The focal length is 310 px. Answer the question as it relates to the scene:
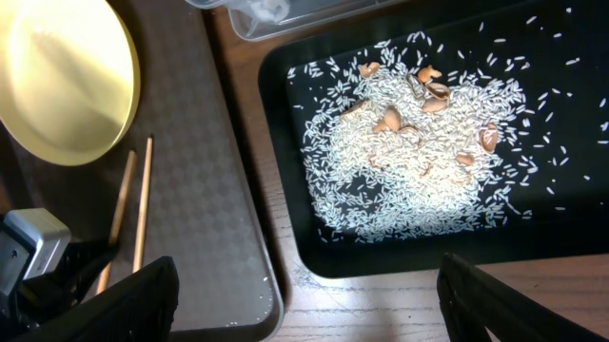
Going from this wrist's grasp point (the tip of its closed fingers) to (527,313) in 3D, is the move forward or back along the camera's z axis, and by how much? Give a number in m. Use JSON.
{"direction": "back", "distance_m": 0.034}

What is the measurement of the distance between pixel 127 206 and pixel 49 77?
16.1cm

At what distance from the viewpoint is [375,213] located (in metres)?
0.271

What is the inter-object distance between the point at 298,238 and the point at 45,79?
319 mm

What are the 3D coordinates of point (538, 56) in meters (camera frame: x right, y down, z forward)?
(0.172, -0.082, 0.222)

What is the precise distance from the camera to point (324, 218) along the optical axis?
0.283 m

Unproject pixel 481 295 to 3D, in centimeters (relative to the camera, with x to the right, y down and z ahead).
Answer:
(4.3, 3.0, 7.3)

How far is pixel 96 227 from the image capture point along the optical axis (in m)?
0.350

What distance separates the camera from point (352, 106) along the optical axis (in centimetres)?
25.8

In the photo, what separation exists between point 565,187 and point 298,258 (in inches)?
8.92

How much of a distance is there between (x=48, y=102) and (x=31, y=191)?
11.3 cm

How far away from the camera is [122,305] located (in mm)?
69

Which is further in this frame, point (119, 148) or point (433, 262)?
point (119, 148)

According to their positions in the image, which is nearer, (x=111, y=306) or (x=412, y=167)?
(x=111, y=306)

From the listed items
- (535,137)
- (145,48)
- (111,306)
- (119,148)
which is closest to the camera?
(111,306)

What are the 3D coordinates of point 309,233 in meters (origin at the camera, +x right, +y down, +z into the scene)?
(0.007, 0.058, 0.282)

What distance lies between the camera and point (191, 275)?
33.0 centimetres

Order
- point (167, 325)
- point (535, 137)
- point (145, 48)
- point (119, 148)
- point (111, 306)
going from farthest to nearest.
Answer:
point (119, 148) > point (145, 48) > point (535, 137) > point (167, 325) > point (111, 306)

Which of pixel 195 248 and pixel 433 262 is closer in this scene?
pixel 433 262

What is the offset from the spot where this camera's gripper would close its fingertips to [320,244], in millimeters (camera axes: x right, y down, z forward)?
(17, 35, 192)

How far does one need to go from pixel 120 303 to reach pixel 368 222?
23.0 centimetres

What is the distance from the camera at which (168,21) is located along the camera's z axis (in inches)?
11.18

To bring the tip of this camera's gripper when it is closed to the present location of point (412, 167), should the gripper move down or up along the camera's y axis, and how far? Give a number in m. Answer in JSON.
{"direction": "up", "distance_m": 0.036}

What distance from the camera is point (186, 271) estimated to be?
0.331 m

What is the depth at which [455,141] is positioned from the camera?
24.3 centimetres

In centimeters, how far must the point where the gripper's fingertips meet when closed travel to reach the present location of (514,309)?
5.5

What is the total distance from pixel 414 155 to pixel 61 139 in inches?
14.48
